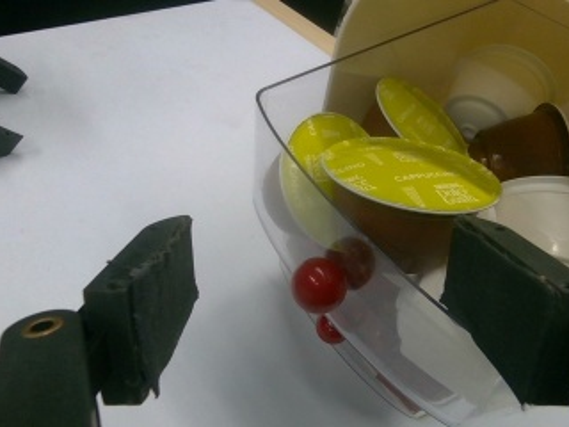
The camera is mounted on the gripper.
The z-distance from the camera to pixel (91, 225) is 0.28 m.
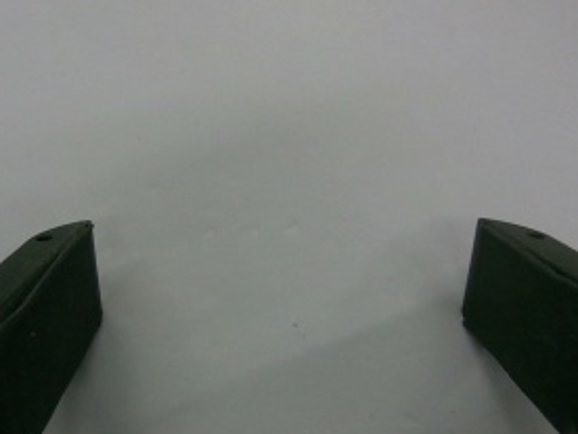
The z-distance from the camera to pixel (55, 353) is 0.07 m.
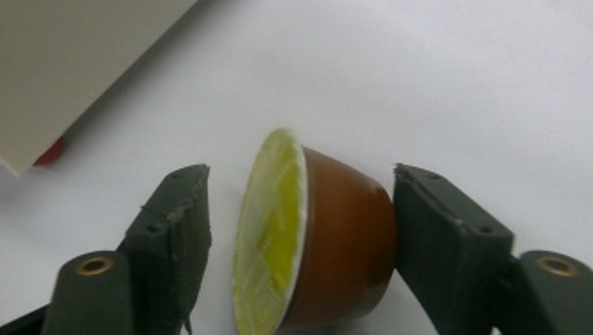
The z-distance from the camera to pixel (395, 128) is 0.15 m.
